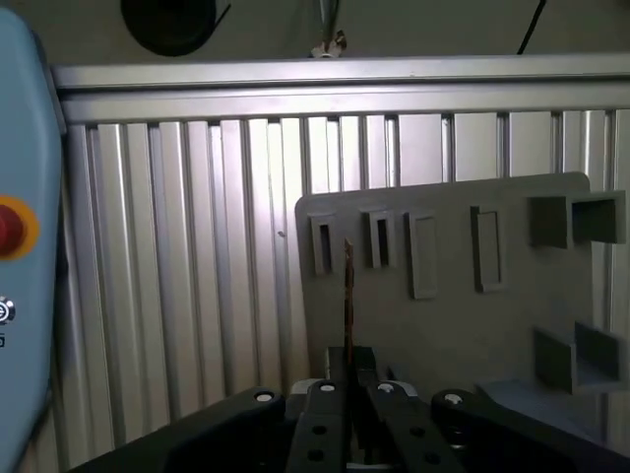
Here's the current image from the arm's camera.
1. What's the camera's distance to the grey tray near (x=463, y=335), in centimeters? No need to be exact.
The camera is 27 centimeters from the grey tray near (x=463, y=335).
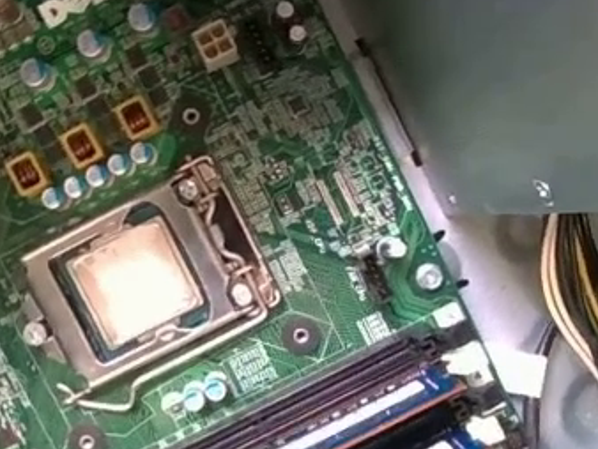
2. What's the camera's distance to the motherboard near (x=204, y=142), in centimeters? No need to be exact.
The camera is 21 centimeters from the motherboard near (x=204, y=142).
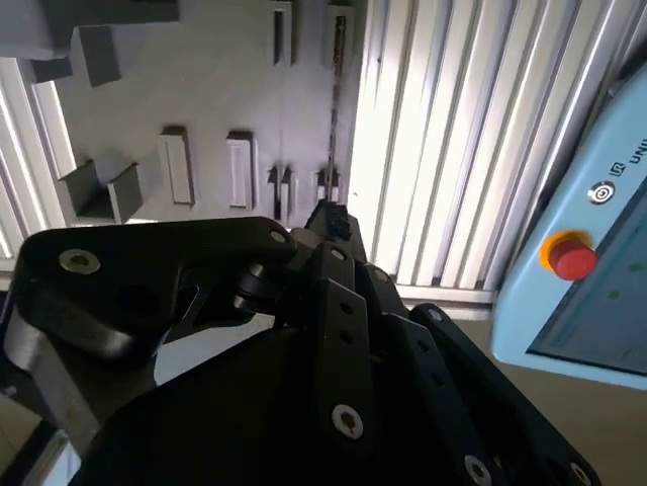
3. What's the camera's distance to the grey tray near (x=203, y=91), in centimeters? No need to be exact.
The camera is 27 centimeters from the grey tray near (x=203, y=91).
